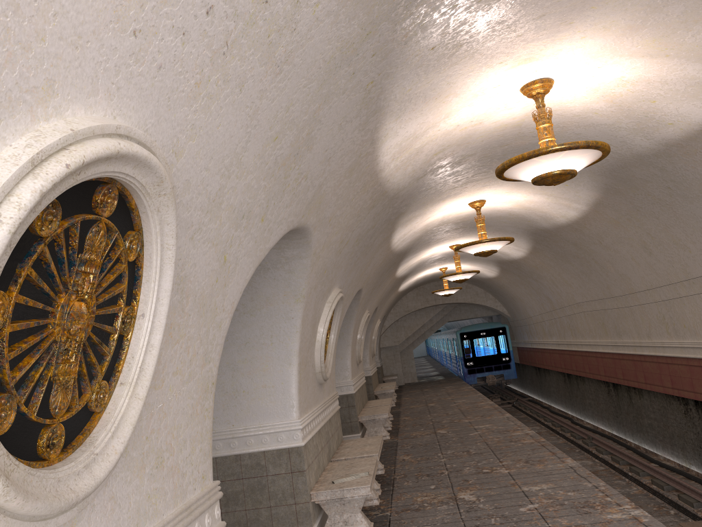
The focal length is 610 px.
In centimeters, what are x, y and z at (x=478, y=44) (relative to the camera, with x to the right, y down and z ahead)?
(92, -159, 441)

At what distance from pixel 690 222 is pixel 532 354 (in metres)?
14.7

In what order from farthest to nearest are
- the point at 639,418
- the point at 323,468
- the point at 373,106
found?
the point at 639,418
the point at 323,468
the point at 373,106

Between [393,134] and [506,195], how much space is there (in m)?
5.40

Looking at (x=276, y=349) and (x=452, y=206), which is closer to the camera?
(x=276, y=349)

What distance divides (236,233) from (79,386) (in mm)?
1266

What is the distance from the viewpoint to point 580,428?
14.7 m

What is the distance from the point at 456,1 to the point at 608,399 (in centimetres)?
1295

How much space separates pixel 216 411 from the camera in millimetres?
6176

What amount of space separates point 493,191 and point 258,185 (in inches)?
278

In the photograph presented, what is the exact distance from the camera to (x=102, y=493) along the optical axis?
2189 mm

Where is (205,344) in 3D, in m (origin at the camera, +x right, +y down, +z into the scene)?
(-0.78, 0.43, 3.25)

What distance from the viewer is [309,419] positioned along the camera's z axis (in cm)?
656

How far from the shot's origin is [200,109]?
2.35 meters

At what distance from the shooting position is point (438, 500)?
6999 millimetres

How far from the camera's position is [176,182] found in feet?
7.90

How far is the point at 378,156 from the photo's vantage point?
5404 mm

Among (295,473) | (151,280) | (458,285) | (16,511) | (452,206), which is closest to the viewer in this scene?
(16,511)

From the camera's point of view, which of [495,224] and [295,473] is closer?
[295,473]

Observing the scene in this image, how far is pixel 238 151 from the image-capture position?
9.43 feet

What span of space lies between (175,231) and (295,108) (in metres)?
1.23

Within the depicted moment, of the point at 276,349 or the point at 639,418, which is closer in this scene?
the point at 276,349

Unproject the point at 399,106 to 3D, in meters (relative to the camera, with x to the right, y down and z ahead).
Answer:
(0.37, -1.21, 4.68)
